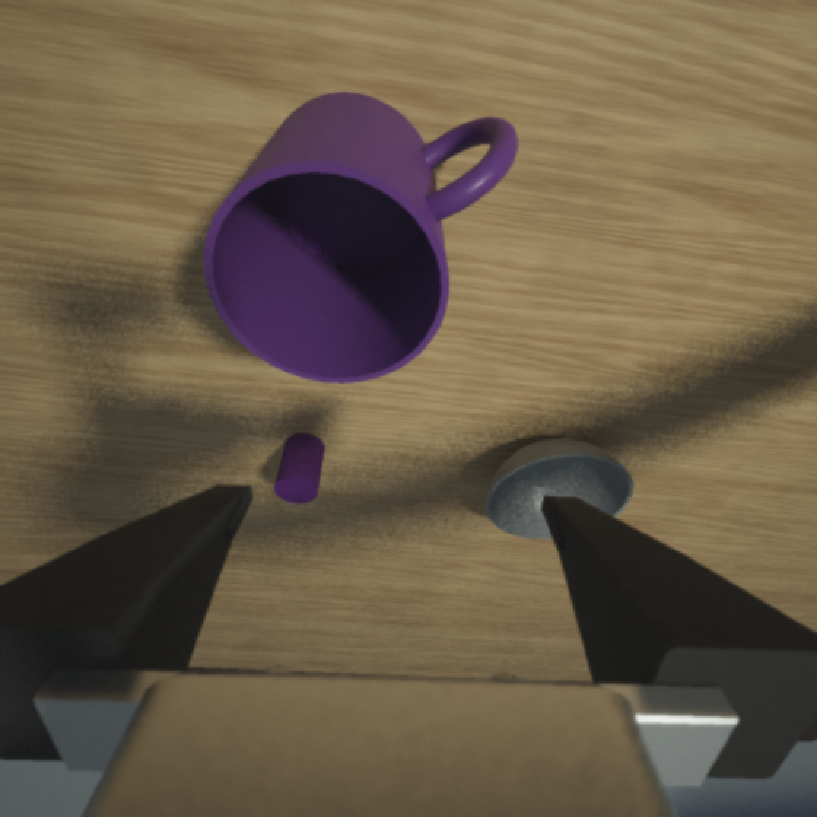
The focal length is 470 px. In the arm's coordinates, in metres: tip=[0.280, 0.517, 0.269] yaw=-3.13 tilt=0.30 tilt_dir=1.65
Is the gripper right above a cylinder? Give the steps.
Cylinder: pixel (299, 469)
Where the gripper would land: (401, 243)
Offset right in the image ≈ -0.069 m
Offset up in the image ≈ -0.159 m
Image right, in the arm's axes = (cos(yaw), sin(yaw)) = (cos(-3.13), sin(-3.13)) = (-1.000, -0.012)
Image up, in the arm's axes = (-sin(yaw), cos(yaw)) = (0.012, -1.000)
Move = offset right * image right + offset up * image up = -0.069 * (-1.000, -0.012) + (-0.159) * (0.012, -1.000) = (0.067, 0.160) m
Goal = tip + move = (0.280, 0.517) + (0.067, 0.160) = (0.347, 0.677) m
Distance to move = sqrt(0.067^2 + 0.160^2) = 0.173 m
Lined up (within 0.02 m)? 0.173 >= 0.02, so no
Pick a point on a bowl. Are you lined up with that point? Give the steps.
Bowl: pixel (555, 479)
Where the gripper would land: (401, 243)
Offset right in the image ≈ 0.139 m
Offset up in the image ≈ -0.206 m
Image right, in the arm's axes = (cos(yaw), sin(yaw)) = (cos(-3.13), sin(-3.13)) = (-1.000, -0.012)
Image up, in the arm's axes = (-sin(yaw), cos(yaw)) = (0.012, -1.000)
Move = offset right * image right + offset up * image up = 0.139 * (-1.000, -0.012) + (-0.206) * (0.012, -1.000) = (-0.141, 0.204) m
Goal = tip + move = (0.280, 0.517) + (-0.141, 0.204) = (0.139, 0.721) m
Distance to move = sqrt((-0.141)^2 + 0.204^2) = 0.248 m
Lined up (within 0.02 m)? 0.248 >= 0.02, so no
